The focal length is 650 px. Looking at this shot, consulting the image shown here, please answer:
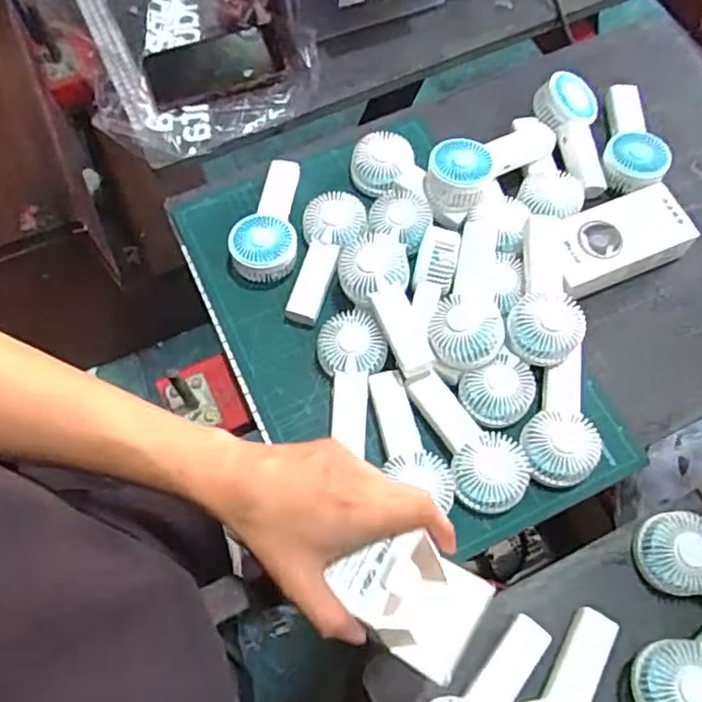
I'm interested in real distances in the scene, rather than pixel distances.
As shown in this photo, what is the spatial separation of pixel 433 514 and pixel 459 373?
0.208m

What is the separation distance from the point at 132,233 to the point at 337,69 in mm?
1116

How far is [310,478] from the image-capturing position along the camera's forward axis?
0.412 metres

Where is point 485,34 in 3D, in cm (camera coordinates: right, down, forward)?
(16.8, -39.3, 80.3)

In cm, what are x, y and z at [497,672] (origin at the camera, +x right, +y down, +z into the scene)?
(11.2, 24.7, 49.7)

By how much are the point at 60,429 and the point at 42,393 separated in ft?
0.079

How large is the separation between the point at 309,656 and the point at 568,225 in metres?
1.030

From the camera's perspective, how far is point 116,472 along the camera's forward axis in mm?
402

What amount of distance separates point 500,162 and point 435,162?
0.222 feet

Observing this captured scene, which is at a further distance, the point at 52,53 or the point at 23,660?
the point at 52,53

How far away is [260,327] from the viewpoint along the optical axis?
2.103 ft

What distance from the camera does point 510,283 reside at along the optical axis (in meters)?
0.596

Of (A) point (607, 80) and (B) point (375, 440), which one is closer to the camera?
(B) point (375, 440)

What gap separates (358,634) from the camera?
410mm

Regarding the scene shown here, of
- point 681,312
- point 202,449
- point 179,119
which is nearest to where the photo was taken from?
point 202,449

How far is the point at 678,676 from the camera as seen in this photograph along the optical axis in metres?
0.462

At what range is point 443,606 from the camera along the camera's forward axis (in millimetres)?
420

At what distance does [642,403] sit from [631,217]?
18.4 centimetres

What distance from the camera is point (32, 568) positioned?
24.0 centimetres

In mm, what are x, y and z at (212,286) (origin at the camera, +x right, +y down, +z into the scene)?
(-142, -66, 661)

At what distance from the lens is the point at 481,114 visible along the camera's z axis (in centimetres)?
75.5

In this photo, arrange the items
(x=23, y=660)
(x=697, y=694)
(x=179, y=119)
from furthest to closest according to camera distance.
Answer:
(x=179, y=119) → (x=697, y=694) → (x=23, y=660)

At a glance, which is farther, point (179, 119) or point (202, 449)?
point (179, 119)
